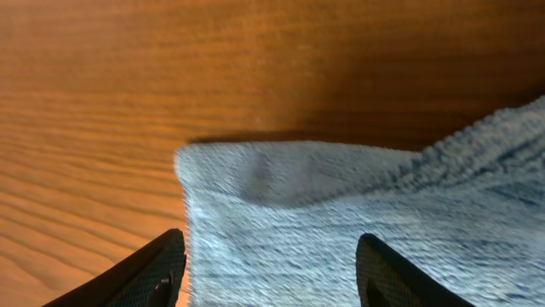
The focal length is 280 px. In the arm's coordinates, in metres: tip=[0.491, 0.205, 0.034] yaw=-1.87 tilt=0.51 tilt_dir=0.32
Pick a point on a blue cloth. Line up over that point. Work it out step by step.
Blue cloth: at (288, 199)
Where the gripper would land: (295, 224)
Error right in the picture ≈ -0.004 m
Error up in the picture ≈ 0.011 m
Picture right, in the arm's axes = (cos(yaw), sin(yaw)) = (cos(-1.87), sin(-1.87)) = (-0.295, -0.956)
Picture up, in the arm's axes = (-sin(yaw), cos(yaw)) = (0.956, -0.295)
Move = error right · picture right + error up · picture up = -0.004 · (-0.295, -0.956) + 0.011 · (0.956, -0.295) = (0.012, 0.001) m
New position = tip + move = (0.491, 0.205) + (0.012, 0.001) = (0.503, 0.206) m
Distance to move = √(0.012² + 0.001²) = 0.012 m
Lined up before moving (within 0.02 m)? 0.012 < 0.02, so yes
